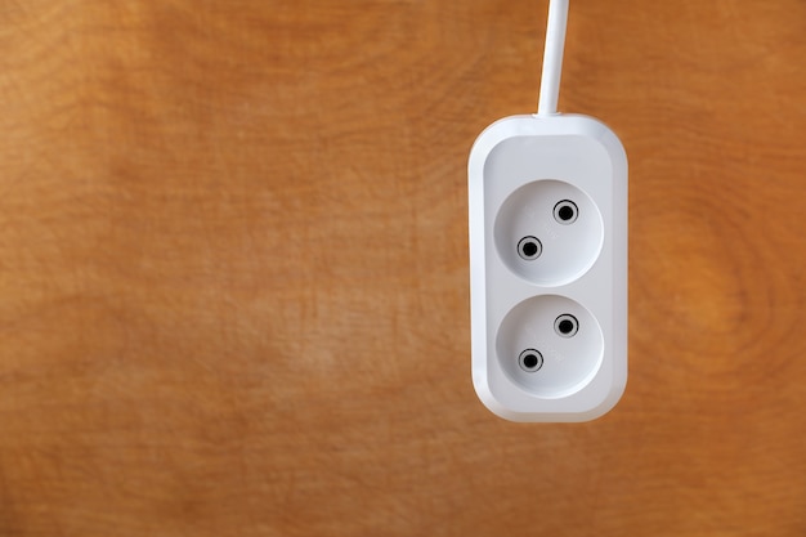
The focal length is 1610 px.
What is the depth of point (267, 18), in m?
0.664
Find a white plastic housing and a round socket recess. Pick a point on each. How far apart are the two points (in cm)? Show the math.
White plastic housing: at (549, 267), depth ≈ 59.7 cm
Round socket recess: at (549, 231), depth ≈ 59.4 cm
Offset across the image ≈ 1.3 cm
Depth offset = 59.7 - 59.4 = 0.3 cm
Straight-line distance = sqrt(offset across the image^2 + depth offset^2) = sqrt(1.3^2 + 0.3^2) = 1.3 cm
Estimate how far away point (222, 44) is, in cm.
66.7
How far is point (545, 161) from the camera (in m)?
0.587
